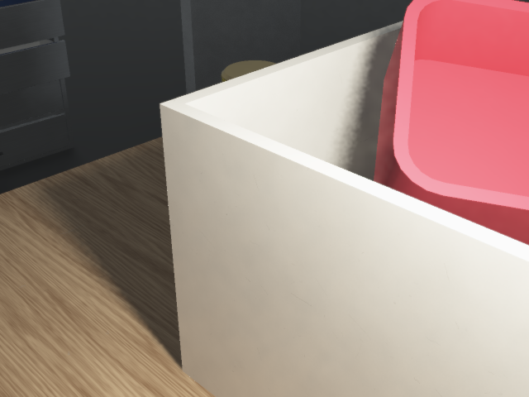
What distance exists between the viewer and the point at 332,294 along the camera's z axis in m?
0.407

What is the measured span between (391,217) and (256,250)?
113 mm

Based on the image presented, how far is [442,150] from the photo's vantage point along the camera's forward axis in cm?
46.8

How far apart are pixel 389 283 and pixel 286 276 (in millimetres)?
78

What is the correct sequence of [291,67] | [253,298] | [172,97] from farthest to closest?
1. [172,97]
2. [291,67]
3. [253,298]

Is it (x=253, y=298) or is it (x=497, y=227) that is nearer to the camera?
(x=497, y=227)

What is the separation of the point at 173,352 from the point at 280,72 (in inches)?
9.37

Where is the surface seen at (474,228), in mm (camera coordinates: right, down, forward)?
(93, 13, 330)

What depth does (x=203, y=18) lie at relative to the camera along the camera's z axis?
7.574 ft

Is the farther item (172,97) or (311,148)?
(172,97)

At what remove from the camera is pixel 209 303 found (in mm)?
505

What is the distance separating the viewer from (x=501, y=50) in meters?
0.484

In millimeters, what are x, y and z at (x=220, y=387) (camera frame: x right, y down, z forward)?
(-32, 137, 536)

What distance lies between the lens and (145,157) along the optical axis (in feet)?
2.944

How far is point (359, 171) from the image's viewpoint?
0.629 metres

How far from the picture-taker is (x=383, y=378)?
1.314 feet

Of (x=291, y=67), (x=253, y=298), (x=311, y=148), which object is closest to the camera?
(x=253, y=298)

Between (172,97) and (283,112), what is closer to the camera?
(283,112)

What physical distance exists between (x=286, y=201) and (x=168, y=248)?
0.335 metres

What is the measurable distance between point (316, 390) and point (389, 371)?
7.0 cm

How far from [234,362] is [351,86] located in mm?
230

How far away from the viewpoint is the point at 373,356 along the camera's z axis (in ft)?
1.313

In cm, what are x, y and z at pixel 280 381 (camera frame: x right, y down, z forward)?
(1.0, 11.7, 47.6)
